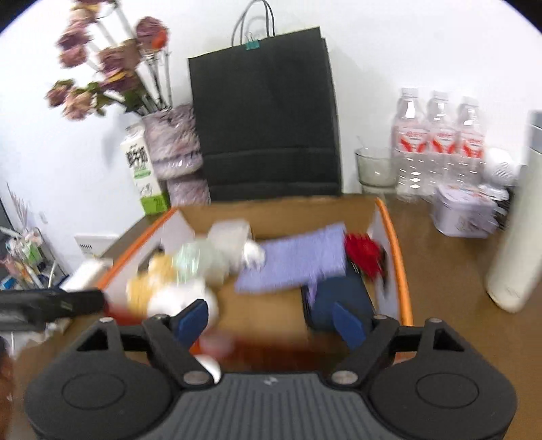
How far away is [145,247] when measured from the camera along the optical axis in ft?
1.091

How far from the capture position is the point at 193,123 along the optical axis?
46.1 cm

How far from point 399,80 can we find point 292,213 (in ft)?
1.151

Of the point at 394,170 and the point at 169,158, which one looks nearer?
the point at 394,170

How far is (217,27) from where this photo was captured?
0.385m

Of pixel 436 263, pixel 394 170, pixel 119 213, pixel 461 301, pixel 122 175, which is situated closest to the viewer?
pixel 461 301

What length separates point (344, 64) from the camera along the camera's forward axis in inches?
15.38

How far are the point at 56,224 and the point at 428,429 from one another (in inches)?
62.49

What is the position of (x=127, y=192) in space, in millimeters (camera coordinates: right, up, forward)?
(-489, 162, 735)

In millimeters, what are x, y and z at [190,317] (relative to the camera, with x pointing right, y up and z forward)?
(-38, -35, 106)

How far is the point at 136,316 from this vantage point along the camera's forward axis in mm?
217

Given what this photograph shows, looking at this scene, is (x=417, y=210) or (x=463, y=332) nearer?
(x=463, y=332)

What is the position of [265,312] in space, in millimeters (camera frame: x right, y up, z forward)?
(-10, -83, 286)

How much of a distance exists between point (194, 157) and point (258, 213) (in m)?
0.216

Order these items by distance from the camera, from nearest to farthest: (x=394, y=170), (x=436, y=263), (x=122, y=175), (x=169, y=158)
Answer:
(x=436, y=263) < (x=394, y=170) < (x=169, y=158) < (x=122, y=175)

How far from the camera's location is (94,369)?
4.8 centimetres

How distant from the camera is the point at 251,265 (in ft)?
1.111

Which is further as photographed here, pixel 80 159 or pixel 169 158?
pixel 80 159

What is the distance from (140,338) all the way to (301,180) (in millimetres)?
399

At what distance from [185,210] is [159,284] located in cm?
18.0

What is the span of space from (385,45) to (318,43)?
6.81 inches

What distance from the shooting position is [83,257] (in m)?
1.084

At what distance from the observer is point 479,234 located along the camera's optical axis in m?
0.330
